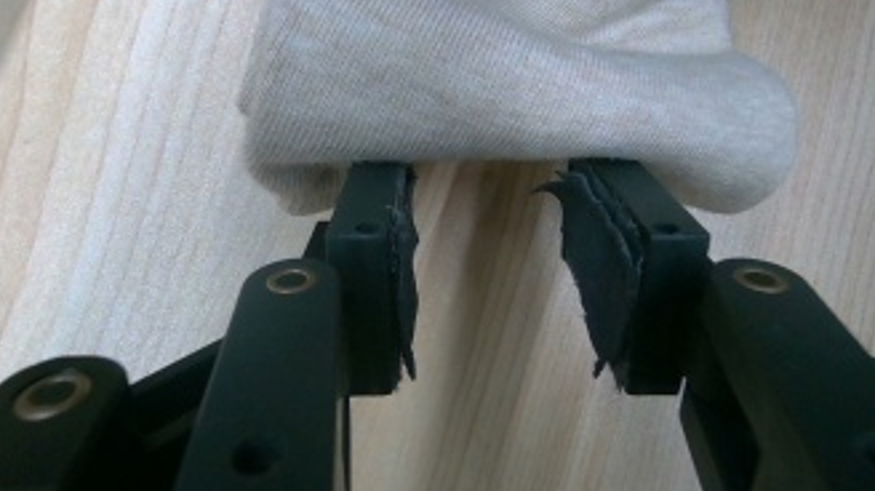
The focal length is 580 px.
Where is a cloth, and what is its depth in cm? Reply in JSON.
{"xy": [497, 25], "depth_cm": 8.5}
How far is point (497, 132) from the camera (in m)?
0.087
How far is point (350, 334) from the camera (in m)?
0.078
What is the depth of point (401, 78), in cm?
8.3
